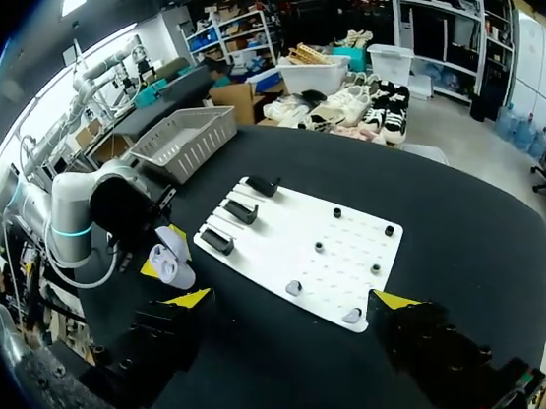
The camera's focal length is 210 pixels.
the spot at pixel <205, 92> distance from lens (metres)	1.319
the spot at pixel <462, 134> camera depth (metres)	1.381
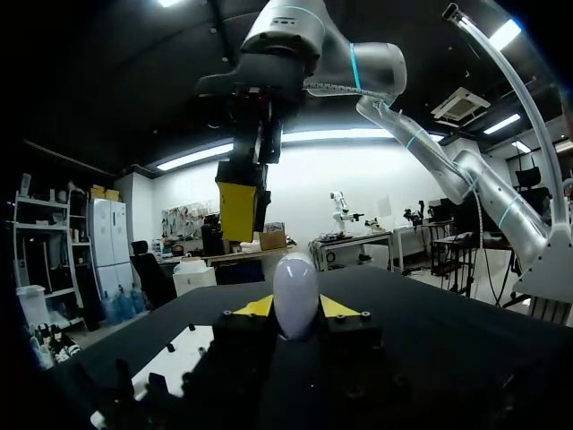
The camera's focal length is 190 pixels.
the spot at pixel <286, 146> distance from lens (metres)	3.282
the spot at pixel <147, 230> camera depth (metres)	2.875
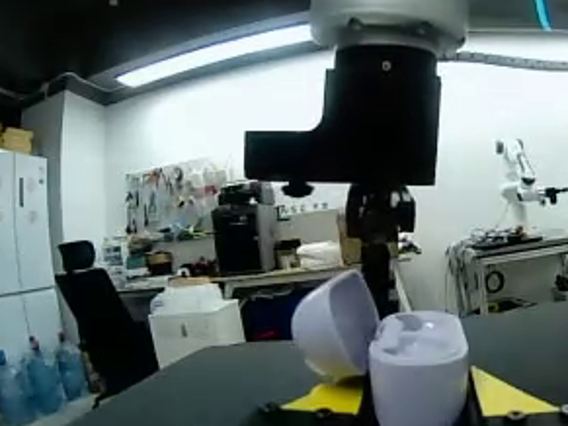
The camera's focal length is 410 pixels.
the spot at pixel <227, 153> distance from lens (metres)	3.497
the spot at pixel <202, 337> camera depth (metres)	2.193
